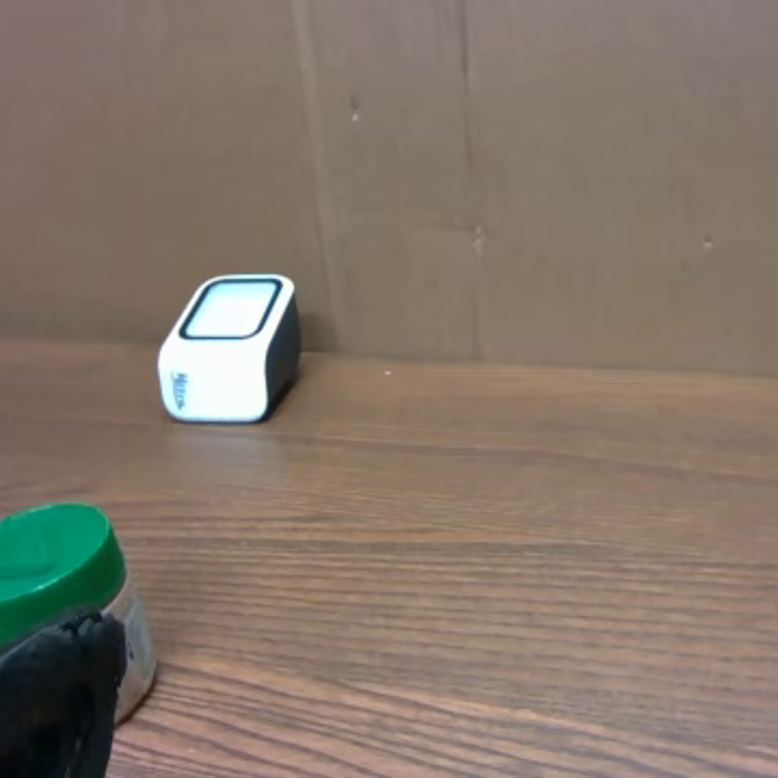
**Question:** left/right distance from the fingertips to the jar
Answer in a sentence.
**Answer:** The arm's lateral step to align the jaws with the jar is 7.0 inches left.

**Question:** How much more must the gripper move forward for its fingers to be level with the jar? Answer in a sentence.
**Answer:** Projected onto the approach axis, the distance from the fingertips to the jar comes to 5.9 inches.

